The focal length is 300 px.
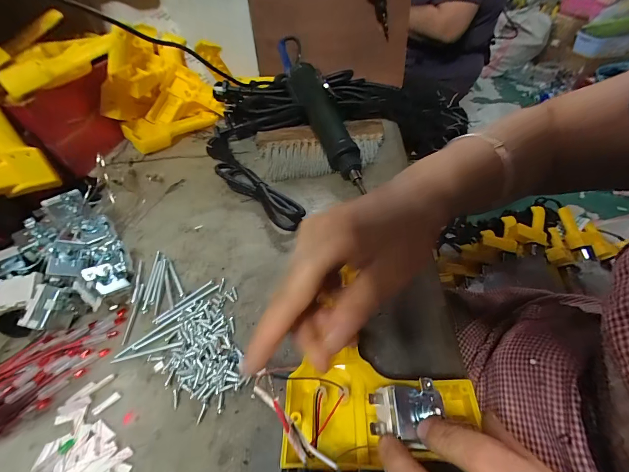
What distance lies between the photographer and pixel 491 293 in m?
0.436

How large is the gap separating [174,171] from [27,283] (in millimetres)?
235

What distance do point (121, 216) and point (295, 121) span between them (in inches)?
11.22

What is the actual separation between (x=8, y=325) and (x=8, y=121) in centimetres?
28.5

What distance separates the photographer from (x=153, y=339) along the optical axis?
261 mm

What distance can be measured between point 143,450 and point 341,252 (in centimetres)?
19.8

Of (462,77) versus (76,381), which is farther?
(462,77)

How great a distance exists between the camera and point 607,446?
0.691 ft

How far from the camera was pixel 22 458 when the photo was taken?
0.688ft

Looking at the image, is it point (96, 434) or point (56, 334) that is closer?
point (96, 434)

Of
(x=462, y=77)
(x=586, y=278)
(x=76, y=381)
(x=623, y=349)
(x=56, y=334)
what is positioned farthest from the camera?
(x=462, y=77)

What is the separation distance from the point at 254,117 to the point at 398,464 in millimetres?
474

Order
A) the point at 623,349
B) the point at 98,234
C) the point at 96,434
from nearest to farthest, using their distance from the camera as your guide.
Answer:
the point at 623,349 < the point at 96,434 < the point at 98,234

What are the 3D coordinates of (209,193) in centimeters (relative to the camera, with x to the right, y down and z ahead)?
(-14.3, -5.8, 41.0)

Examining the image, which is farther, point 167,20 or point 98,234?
point 167,20

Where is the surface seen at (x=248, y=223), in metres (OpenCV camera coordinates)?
(-0.079, -0.015, 0.362)

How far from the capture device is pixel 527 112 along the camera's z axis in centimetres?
28.2

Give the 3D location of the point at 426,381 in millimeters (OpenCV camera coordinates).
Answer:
(67, 86, 179)

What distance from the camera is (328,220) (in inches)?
6.25

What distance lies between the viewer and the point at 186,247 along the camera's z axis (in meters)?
0.341

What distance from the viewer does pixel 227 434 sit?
208mm

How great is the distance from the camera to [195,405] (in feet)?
0.728

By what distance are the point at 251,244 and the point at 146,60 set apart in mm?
445
